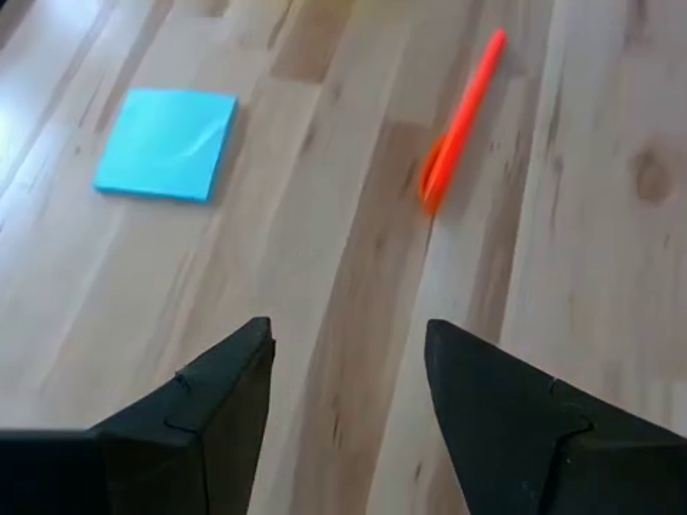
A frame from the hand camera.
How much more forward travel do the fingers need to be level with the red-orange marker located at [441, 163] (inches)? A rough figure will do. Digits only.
7
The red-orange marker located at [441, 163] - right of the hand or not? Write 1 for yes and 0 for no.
1
